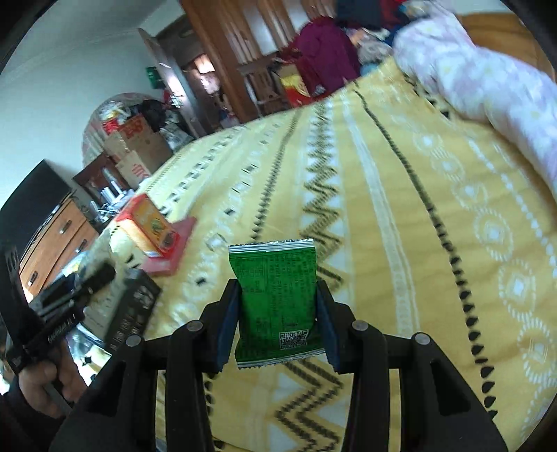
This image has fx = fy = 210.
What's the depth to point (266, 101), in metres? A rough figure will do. 1.68
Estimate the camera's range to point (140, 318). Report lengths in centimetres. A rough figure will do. 33
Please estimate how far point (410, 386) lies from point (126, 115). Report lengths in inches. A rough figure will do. 89
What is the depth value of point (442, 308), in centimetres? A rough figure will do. 18
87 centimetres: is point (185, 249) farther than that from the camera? No.
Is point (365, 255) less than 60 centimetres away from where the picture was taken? Yes.
